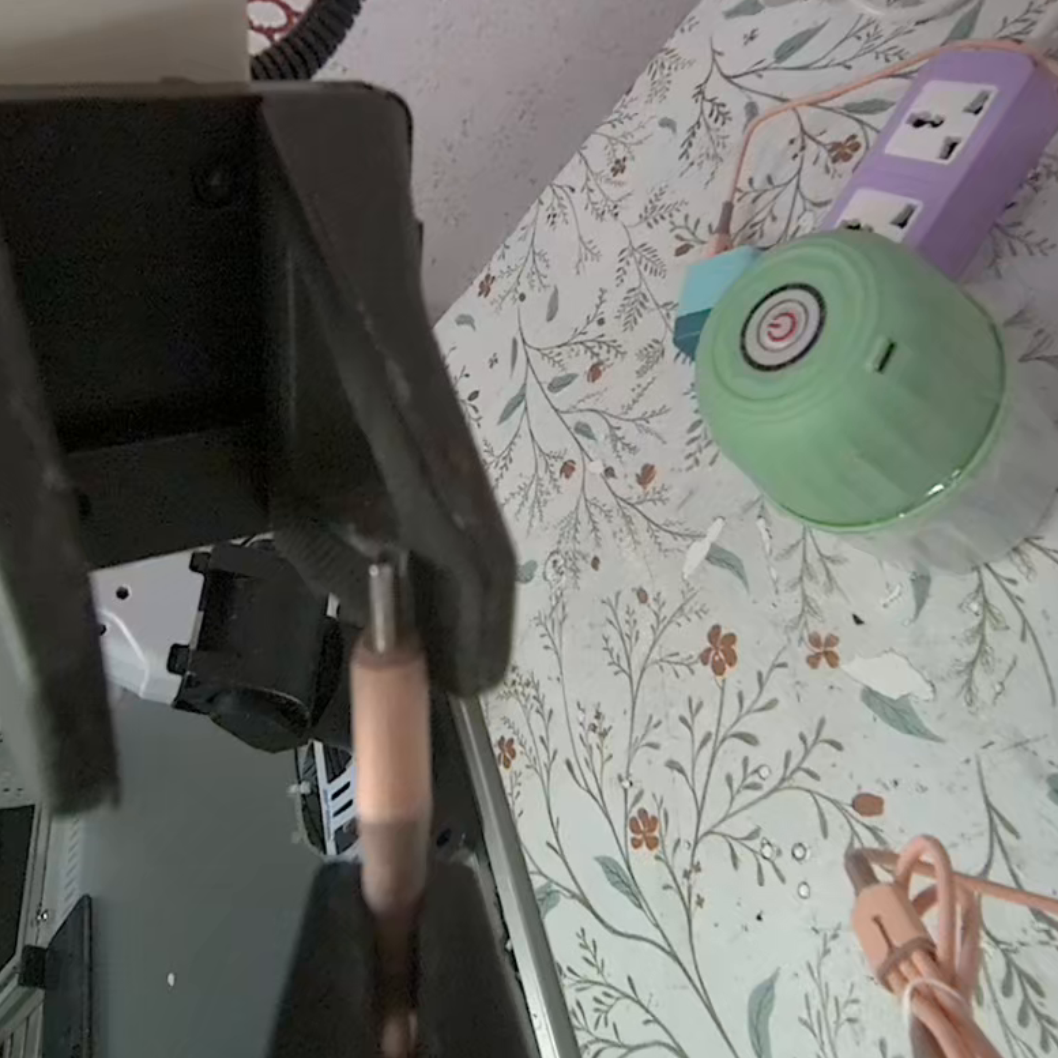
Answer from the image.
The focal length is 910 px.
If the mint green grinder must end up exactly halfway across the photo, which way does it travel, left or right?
left
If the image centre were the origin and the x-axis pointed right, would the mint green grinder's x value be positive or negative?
positive
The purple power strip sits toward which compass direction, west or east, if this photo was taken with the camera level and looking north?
east
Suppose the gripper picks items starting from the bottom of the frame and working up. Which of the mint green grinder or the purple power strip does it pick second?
the purple power strip
